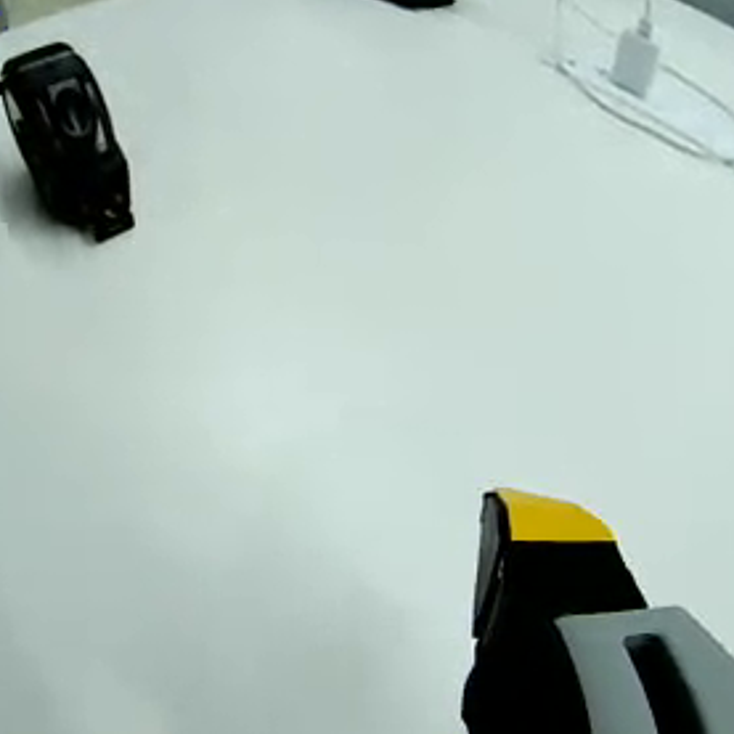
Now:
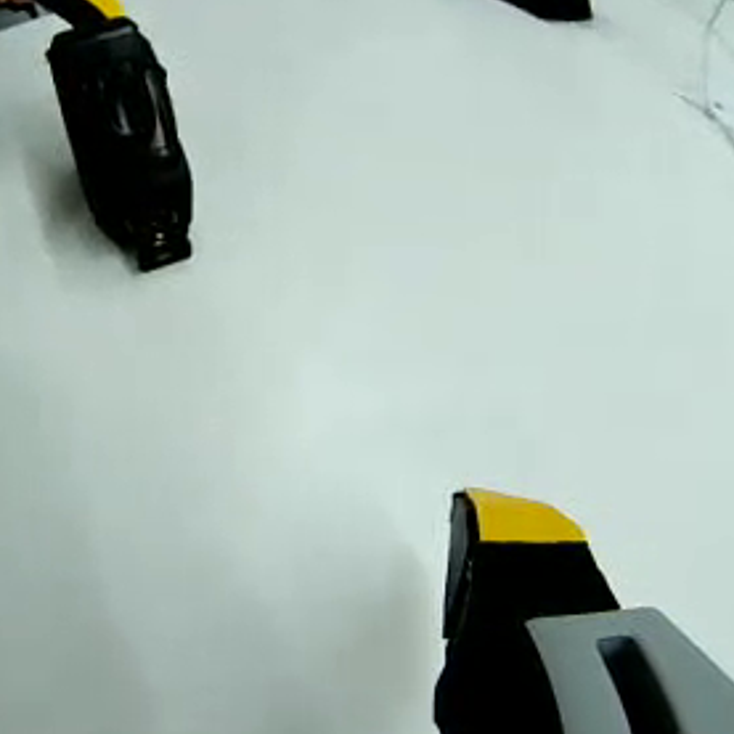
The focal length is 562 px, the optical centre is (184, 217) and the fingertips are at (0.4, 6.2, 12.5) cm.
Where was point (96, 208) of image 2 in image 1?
[48, 199]
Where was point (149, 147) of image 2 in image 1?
[94, 143]
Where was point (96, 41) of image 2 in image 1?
[43, 63]
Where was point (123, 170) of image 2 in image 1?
[72, 165]
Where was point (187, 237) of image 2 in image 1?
[130, 212]
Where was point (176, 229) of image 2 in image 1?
[120, 206]
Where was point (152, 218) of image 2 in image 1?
[100, 200]
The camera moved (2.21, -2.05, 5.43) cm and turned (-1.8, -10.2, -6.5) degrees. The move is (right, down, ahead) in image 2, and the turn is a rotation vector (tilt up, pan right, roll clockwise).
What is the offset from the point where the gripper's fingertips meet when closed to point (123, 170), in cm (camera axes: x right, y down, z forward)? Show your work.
Same point in image 1: (72, 165)
Lens distortion: small
Without the rotation = (72, 165) rotated by (1.8, 10.2, 6.5) degrees = (181, 142)
Disparity in x = 181 − 123 = 58 px
Pixels from centre = 181 − 184 = -3 px
Depth = (focal length × move right − pixels from centre × move ahead) ÷ disparity = (562 × 2.21 − (-3) × 5.43) ÷ 58 = (1242.02 − (-16.29)) ÷ 58 = 1258.31 ÷ 58 = 21.7 cm
Right of the camera = (x − centre x) × depth ÷ focal length = (123 − 184) × 21.7 ÷ 562 = -2.4 cm
Down from the camera = (y − centre y) × depth ÷ focal length = (170 − 217) × 21.7 ÷ 562 = -1.8 cm
From the fingertips = (right, down, depth) − fingertips = (-2.4, -1.8, 21.7) − (0.4, 6.2, 12.5) = (-2.8, -8.0, 9.2) cm
Between the fingers? no
